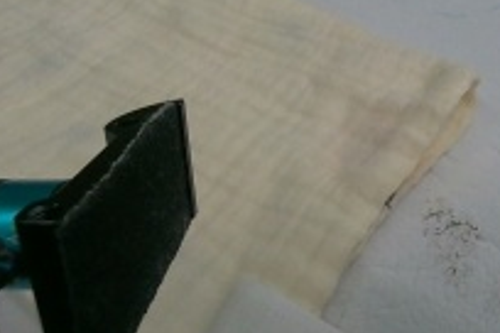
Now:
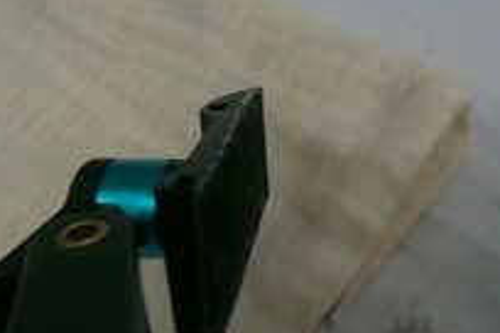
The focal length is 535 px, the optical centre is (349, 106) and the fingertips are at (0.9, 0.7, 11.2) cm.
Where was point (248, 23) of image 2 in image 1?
[331, 37]
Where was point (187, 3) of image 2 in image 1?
[287, 25]
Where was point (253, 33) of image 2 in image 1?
[335, 42]
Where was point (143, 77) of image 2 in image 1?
[256, 67]
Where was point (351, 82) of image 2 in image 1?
[404, 71]
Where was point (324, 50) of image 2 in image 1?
[385, 52]
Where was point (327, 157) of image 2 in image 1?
[391, 110]
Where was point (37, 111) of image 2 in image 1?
[178, 85]
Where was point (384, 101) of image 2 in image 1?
[424, 82]
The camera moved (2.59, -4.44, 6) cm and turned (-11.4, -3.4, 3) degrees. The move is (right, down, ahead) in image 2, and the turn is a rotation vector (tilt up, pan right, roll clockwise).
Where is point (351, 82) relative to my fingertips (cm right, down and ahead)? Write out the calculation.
Same point in image 1: (404, 71)
Lens distortion: small
Without the rotation = (404, 71) rotated by (11.4, 3.4, -3) degrees = (434, -43)
Shift in y = -43 - 82 = -125 px
Pixels from centre = -43 - 106 = -149 px
Depth = (focal length * move down - pixels from centre * move ahead) / shift = (535 * (-4.44) - (-149) * 6) / (-125) = (-2375.4 - (-894)) / (-125) = -1481.4 / (-125) = 11.9 cm
Right of the camera = (x - centre x) * depth / focal length = (351 - 349) * 11.9 / 535 = 0.0 cm
Down from the camera = (y - centre y) * depth / focal length = (82 - 106) * 11.9 / 535 = -0.5 cm
Offset = (right, down, depth) - fingertips = (0.0, -0.5, 11.9) - (0.9, 0.7, 11.2) = (-0.9, -1.2, 0.7) cm
Between the fingers? maybe
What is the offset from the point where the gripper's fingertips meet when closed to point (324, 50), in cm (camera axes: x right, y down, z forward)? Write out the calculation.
Same point in image 1: (385, 52)
Lens distortion: small
Without the rotation = (385, 52) rotated by (11.4, 3.4, -3) degrees = (413, -63)
Shift in y = -63 - 50 = -113 px
Pixels from centre = -63 - 106 = -169 px
Depth = (focal length * move down - pixels from centre * move ahead) / shift = (535 * (-4.44) - (-169) * 6) / (-113) = (-2375.4 - (-1014)) / (-113) = -1361.4 / (-113) = 12.0 cm
Right of the camera = (x - centre x) * depth / focal length = (324 - 349) * 12.0 / 535 = -0.6 cm
Down from the camera = (y - centre y) * depth / focal length = (50 - 106) * 12.0 / 535 = -1.3 cm
Offset = (right, down, depth) - fingertips = (-0.6, -1.3, 12.0) - (0.9, 0.7, 11.2) = (-1.5, -2.0, 0.8) cm
Between the fingers? maybe
